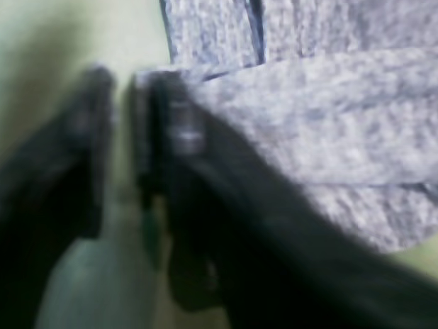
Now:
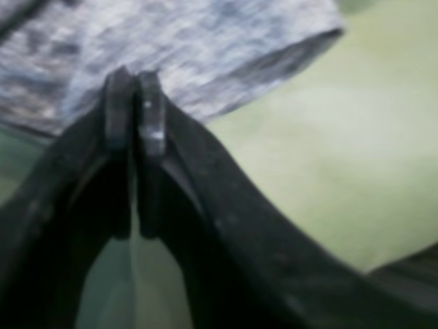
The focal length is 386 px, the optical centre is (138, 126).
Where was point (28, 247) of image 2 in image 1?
on the gripper
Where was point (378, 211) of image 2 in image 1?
out of view
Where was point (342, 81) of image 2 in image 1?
out of view
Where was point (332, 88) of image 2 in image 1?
out of view
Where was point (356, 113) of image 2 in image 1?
out of view
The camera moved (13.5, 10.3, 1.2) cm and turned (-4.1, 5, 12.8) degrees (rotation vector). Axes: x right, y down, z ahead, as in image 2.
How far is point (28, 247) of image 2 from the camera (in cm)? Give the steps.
Match in image 1: it moves with the camera, so can't triangulate
Depth by eye ≈ 6.3 cm
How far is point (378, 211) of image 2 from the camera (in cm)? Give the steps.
Match in image 1: out of view, so can't triangulate
Depth by eye ≈ 13.5 cm
